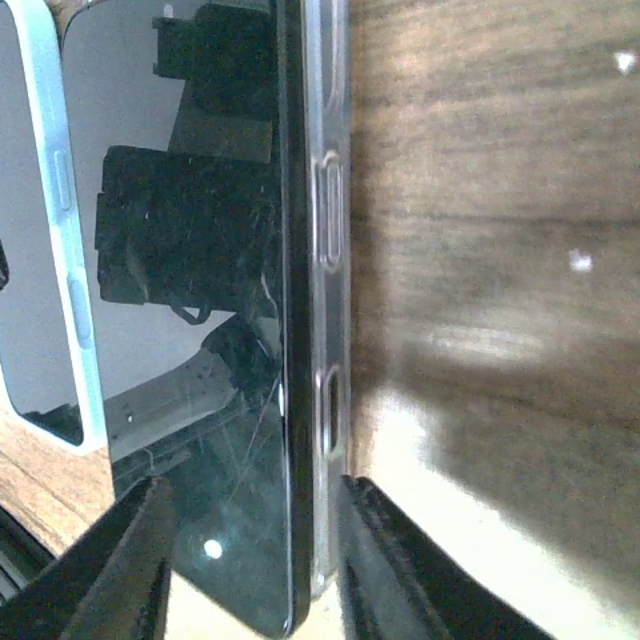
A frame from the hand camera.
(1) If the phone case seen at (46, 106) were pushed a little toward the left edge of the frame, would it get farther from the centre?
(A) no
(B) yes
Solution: B
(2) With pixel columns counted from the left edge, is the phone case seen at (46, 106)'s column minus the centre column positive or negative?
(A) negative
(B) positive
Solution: A
